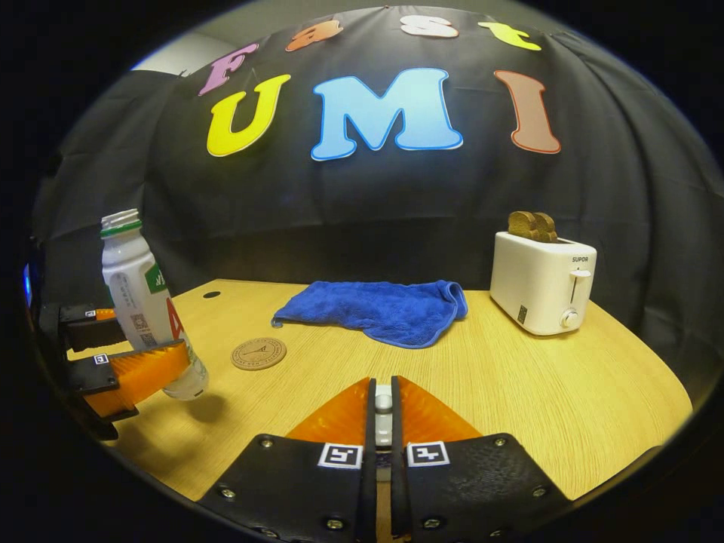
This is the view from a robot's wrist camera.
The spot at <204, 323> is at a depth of 43.4 centimetres.
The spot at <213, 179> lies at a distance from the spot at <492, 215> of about 86.2 centimetres.
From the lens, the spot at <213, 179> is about 65.2 centimetres away.
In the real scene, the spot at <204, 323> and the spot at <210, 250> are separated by 42.3 centimetres, point to point.
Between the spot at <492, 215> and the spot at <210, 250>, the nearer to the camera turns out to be the spot at <492, 215>.
